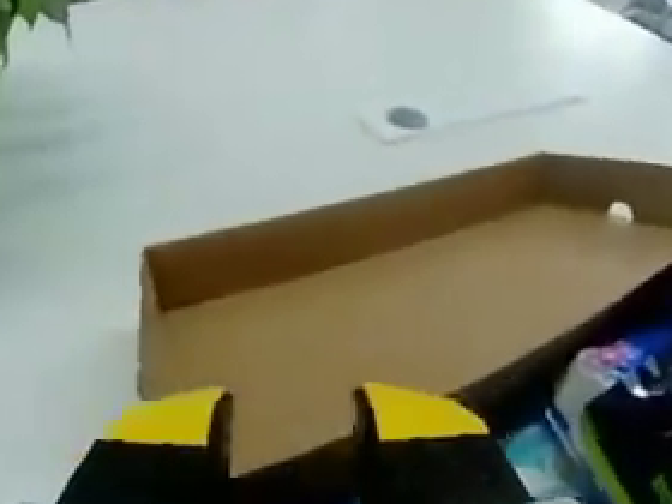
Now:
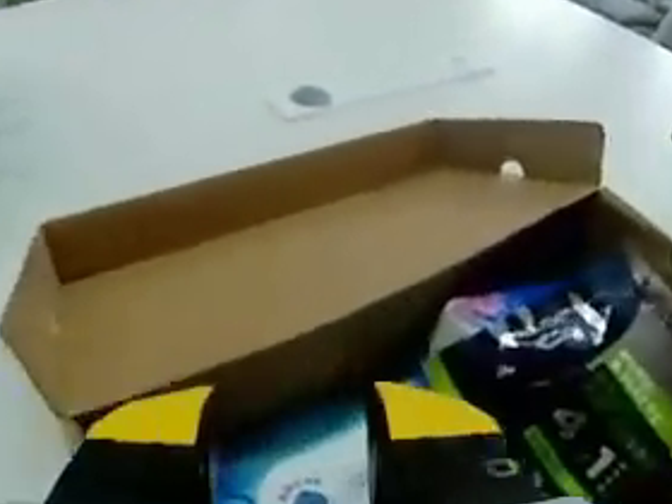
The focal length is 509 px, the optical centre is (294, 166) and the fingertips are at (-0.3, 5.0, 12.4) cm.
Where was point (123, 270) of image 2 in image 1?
[228, 299]
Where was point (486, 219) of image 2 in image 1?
[609, 266]
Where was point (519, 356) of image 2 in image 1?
[649, 407]
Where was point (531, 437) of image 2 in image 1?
[657, 487]
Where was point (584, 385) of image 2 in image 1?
out of view
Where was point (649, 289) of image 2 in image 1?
out of view
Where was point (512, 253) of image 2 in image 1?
[637, 302]
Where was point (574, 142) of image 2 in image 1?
out of view
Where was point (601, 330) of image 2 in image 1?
out of view
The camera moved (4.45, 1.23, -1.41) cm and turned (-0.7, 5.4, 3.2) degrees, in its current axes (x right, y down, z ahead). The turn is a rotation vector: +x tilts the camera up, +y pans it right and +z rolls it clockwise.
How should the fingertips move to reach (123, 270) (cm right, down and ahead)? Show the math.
Same point in image 1: (228, 299)
Lens distortion: too large to triangulate
Estimated depth ≈ 29.4 cm
Right of the camera ≈ -10.5 cm
Down from the camera ≈ 6.3 cm
Offset = (right, down, depth) - fingertips = (-10.5, 6.3, 29.4) - (-0.3, 5.0, 12.4) = (-10.2, 1.3, 17.0) cm
Is that point where the fingertips would close? no
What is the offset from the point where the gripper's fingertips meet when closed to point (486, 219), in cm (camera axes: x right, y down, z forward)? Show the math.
Same point in image 1: (609, 266)
Lens distortion: too large to triangulate
Estimated depth ≈ 25.9 cm
Right of the camera ≈ 10.3 cm
Down from the camera ≈ 2.8 cm
Offset = (right, down, depth) - fingertips = (10.3, 2.8, 25.9) - (-0.3, 5.0, 12.4) = (10.6, -2.2, 13.5) cm
Is that point where the fingertips would close? no
